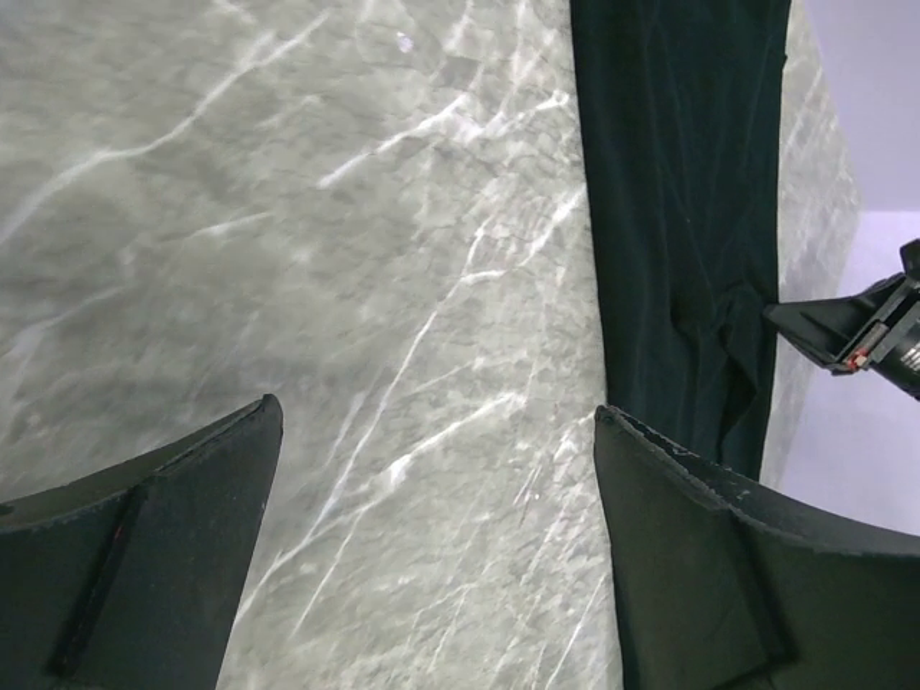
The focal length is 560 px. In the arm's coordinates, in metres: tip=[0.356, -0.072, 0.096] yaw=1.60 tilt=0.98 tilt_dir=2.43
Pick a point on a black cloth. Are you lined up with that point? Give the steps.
Black cloth: at (679, 78)
Going straight down, the gripper lands at: (281, 360)
Error right in the picture ≈ 0.266 m
Error up in the picture ≈ 0.140 m
Picture right, in the arm's axes = (cos(yaw), sin(yaw)) = (cos(1.60), sin(1.60)) = (-0.029, 1.000)
Picture up, in the arm's axes = (-sin(yaw), cos(yaw)) = (-1.000, -0.029)
Move = error right · picture right + error up · picture up = 0.266 · (-0.029, 1.000) + 0.140 · (-1.000, -0.029) = (-0.148, 0.262) m
Target = tip + move = (0.356, -0.072) + (-0.148, 0.262) = (0.208, 0.190) m
Length of the move = √((-0.148)² + 0.262²) = 0.301 m
Lined up (within 0.02 m)? 0.301 ≥ 0.02, so no
